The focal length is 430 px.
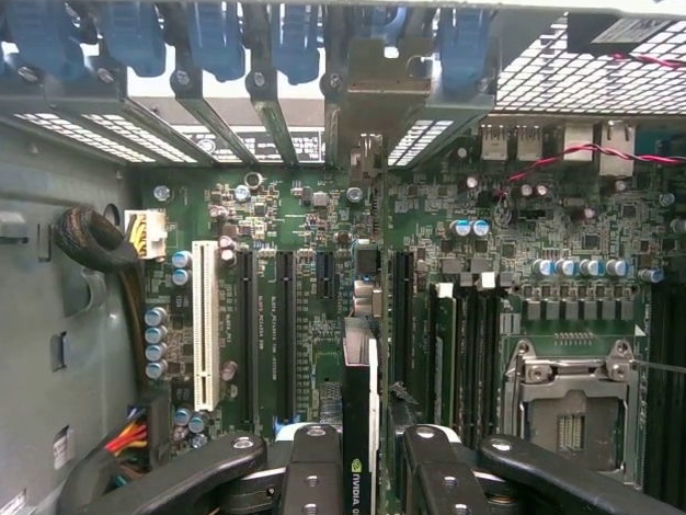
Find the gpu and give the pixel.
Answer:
(361, 401)

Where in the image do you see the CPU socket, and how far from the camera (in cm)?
[567, 408], 23.4 cm

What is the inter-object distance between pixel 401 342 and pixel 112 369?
5.68 inches

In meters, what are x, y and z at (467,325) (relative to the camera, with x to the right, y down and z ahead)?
(0.066, 0.036, 0.228)

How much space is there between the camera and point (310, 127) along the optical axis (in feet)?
0.514

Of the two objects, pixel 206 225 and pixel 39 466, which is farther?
pixel 206 225

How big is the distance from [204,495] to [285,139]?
12.8 cm

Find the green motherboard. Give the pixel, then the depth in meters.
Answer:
[289, 215], 0.227 meters

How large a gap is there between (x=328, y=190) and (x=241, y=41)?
12.2 centimetres

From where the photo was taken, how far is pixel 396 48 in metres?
0.114

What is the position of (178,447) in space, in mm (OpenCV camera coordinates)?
(-88, 101, 226)

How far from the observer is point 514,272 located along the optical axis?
23.2 cm

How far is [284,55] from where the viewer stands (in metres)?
0.107

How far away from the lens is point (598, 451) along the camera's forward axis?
0.236 meters

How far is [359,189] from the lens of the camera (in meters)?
0.226

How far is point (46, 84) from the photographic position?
4.50 inches

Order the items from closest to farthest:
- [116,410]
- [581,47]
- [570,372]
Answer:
[581,47] → [116,410] → [570,372]

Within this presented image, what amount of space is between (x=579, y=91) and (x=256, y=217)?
0.155 meters

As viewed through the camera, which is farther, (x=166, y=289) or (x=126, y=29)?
(x=166, y=289)

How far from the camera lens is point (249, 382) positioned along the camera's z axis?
8.95 inches
